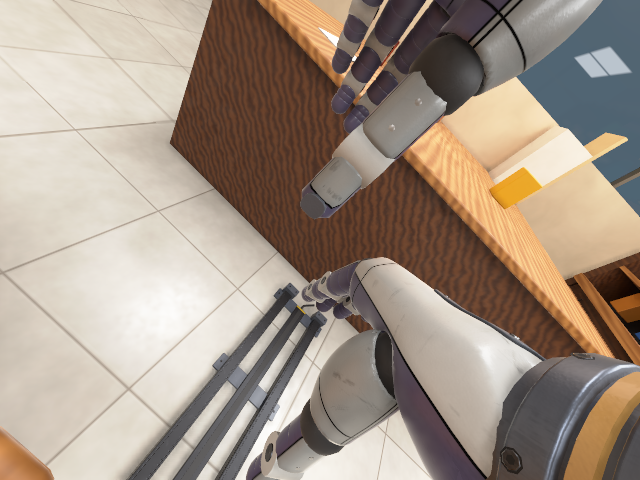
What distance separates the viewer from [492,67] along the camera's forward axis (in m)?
0.073

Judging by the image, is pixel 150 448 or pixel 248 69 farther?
pixel 248 69

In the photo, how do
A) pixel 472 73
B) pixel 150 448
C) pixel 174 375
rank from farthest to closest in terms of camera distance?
pixel 174 375, pixel 150 448, pixel 472 73

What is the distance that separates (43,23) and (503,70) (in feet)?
7.369

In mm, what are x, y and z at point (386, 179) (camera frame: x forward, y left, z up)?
(1012, -267, 243)

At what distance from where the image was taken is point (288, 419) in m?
0.992

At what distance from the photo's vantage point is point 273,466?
113 mm

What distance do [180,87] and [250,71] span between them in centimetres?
103.5

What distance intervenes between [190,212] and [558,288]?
1.772m

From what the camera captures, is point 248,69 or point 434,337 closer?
point 434,337

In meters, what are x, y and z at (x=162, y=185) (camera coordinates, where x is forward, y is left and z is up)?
(1.226, 0.767, 0.265)

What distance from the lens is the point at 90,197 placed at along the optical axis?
3.278 ft

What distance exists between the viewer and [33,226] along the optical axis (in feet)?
2.764

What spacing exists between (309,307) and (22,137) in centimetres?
138.4

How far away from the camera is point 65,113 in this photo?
1.128 m

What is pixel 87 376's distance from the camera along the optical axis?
0.730 m

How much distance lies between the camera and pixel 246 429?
2.875ft

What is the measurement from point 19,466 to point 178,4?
3.516m

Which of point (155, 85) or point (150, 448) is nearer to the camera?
point (150, 448)

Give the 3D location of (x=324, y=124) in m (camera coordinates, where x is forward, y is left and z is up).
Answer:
(1.012, -0.018, 0.464)

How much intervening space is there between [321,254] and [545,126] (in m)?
2.497

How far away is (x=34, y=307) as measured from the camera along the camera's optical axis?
741mm

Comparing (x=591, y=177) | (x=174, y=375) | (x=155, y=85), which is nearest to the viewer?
(x=174, y=375)
